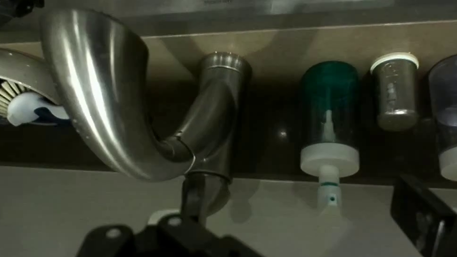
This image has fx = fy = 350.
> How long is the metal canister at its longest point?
8.1 cm
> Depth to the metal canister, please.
34.3 cm
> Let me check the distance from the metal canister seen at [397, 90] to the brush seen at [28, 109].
44.1 cm
